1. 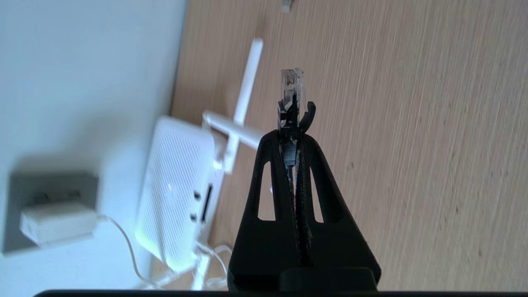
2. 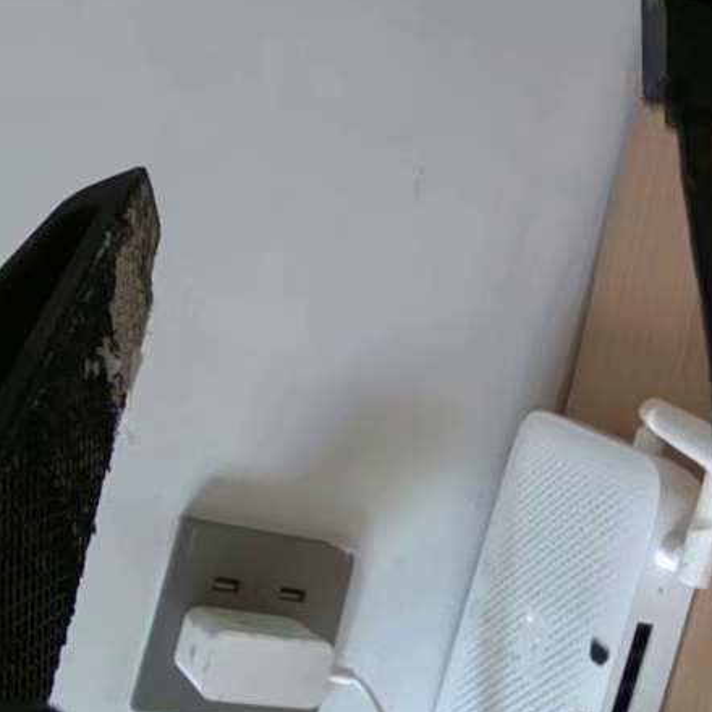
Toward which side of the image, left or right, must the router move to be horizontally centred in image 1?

right

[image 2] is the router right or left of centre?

right

